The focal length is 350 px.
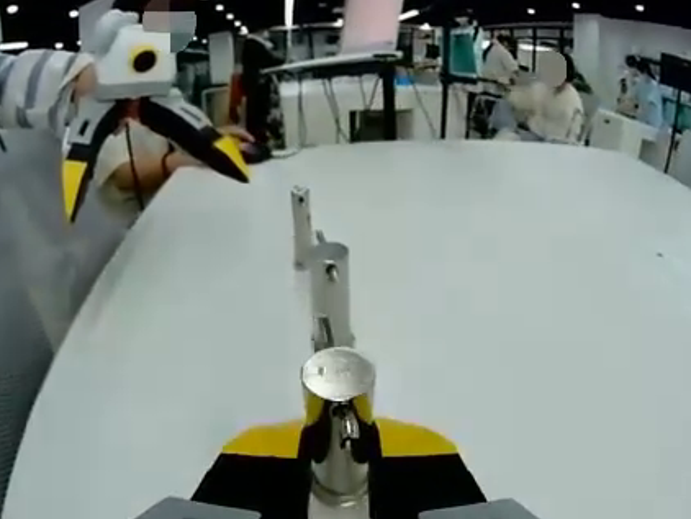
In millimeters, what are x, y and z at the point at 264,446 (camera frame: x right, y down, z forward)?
(-23, 53, 86)

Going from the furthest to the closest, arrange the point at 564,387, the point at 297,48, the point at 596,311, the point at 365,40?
1. the point at 297,48
2. the point at 365,40
3. the point at 596,311
4. the point at 564,387

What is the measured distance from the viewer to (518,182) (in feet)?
1.491

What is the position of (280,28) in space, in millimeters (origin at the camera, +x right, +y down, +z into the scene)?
(-993, -3710, 4609)

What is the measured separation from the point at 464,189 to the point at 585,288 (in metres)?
0.222

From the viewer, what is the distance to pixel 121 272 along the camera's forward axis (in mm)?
278

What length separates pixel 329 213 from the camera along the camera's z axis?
0.365m

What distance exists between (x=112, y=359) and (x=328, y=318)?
0.496 ft

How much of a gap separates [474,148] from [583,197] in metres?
0.257

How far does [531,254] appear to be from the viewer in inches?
11.22

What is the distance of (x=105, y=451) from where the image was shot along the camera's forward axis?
13.0 cm

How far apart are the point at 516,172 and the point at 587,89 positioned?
12.935 feet

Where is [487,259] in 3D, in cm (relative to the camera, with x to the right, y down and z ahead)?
(12.1, -0.1, 28.0)

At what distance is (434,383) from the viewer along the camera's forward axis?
0.175 metres

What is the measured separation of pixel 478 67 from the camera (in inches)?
60.62

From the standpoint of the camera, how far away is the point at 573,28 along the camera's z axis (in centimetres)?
366.2

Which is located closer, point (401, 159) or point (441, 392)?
point (441, 392)

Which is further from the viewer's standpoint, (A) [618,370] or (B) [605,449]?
(A) [618,370]

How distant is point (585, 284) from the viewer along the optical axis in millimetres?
245

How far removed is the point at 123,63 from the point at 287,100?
2017mm

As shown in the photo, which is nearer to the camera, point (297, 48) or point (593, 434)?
point (593, 434)

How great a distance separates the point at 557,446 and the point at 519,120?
2.225m

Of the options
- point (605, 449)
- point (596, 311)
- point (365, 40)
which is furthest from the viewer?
point (365, 40)
